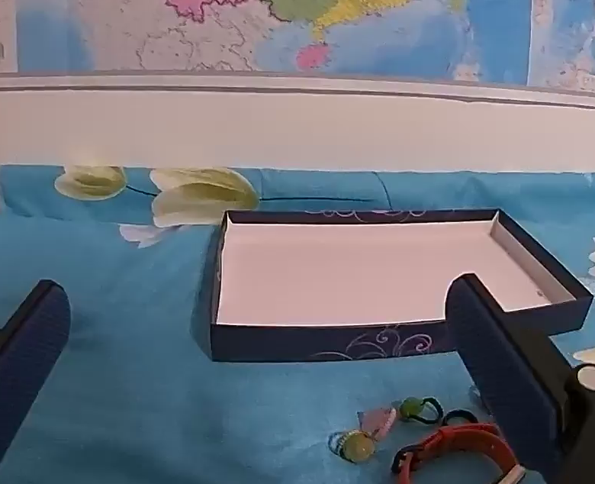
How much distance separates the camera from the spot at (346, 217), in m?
~0.467 m.
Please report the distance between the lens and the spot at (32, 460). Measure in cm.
~20.4 cm.
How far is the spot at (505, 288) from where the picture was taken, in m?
~0.397 m.
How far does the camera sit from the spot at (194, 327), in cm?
~33.6 cm.
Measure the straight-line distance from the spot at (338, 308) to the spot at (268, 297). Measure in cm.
~5.7 cm.
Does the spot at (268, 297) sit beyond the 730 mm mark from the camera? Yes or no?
No.
